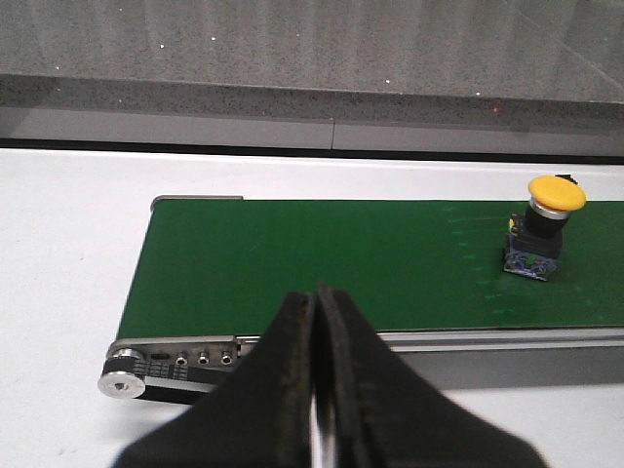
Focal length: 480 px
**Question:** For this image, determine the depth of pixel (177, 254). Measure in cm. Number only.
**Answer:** 37.1

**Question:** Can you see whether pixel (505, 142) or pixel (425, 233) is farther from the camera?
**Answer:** pixel (505, 142)

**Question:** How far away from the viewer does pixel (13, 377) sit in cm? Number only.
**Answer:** 35.4

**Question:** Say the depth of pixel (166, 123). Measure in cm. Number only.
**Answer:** 58.9

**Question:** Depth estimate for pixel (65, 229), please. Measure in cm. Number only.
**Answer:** 48.2

